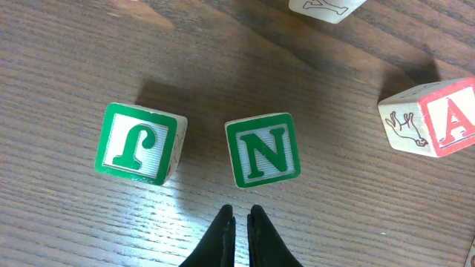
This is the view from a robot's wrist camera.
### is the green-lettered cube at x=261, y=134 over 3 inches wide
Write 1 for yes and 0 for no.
0

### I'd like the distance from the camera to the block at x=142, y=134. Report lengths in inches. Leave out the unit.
3.9

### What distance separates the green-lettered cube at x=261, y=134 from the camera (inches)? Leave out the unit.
4.0

